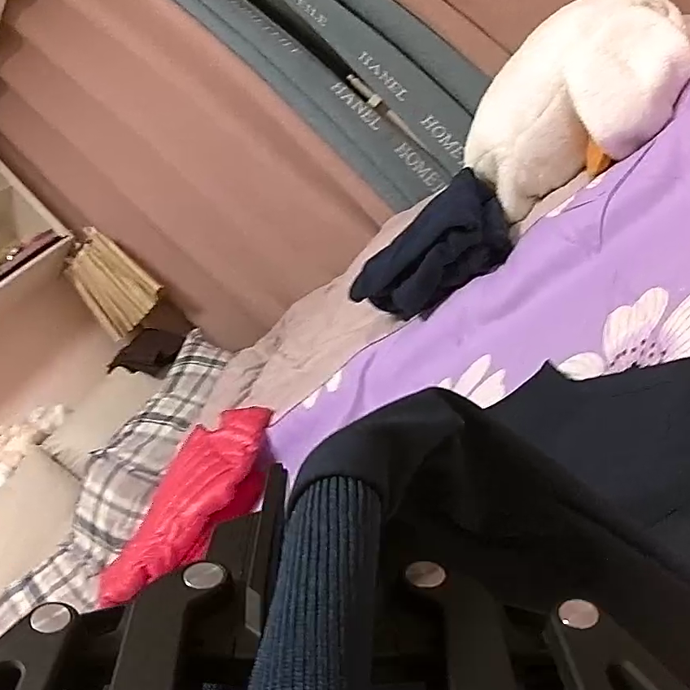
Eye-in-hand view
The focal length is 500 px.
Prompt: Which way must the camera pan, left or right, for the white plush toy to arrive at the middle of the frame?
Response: Right.

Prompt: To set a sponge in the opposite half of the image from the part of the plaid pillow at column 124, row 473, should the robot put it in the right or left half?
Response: Right.

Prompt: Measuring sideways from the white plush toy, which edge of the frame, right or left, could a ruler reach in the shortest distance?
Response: Right.

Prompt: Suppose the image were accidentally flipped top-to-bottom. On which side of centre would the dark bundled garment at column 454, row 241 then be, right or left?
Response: Right.

